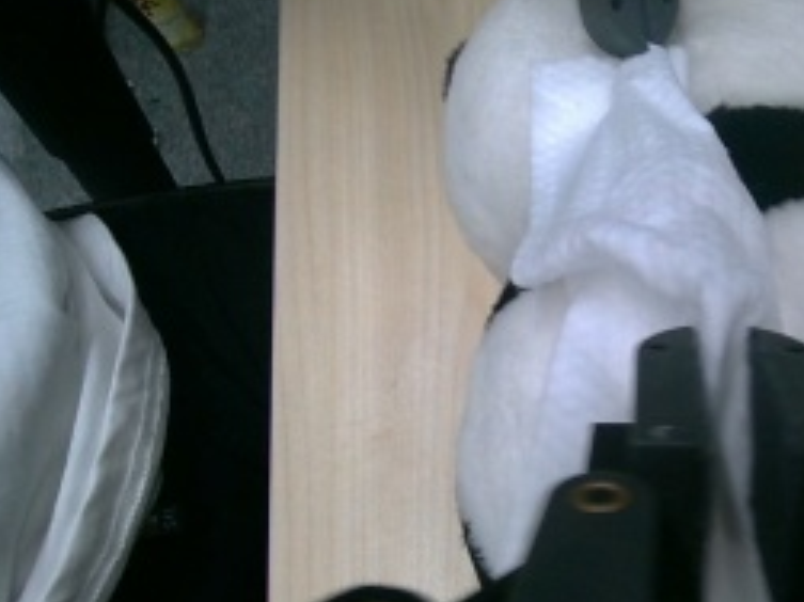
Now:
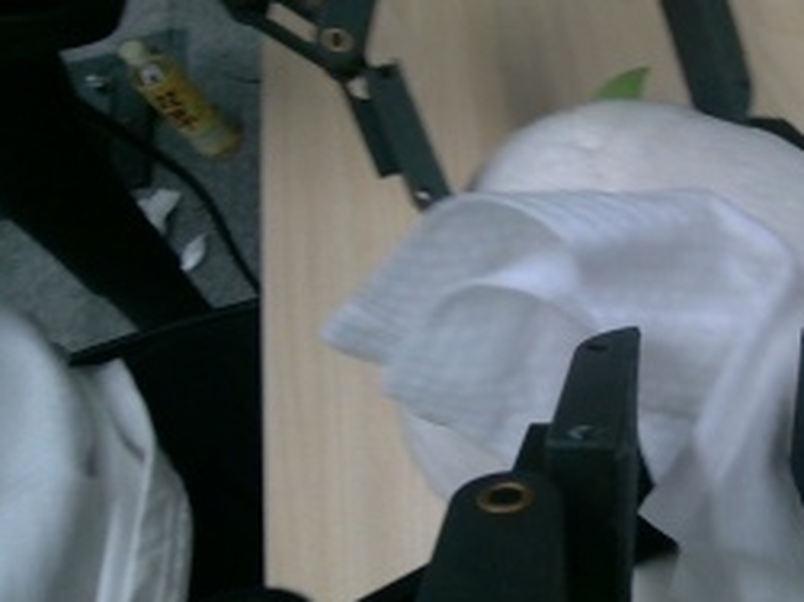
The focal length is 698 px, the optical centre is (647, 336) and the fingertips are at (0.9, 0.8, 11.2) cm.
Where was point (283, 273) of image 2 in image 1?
[298, 156]
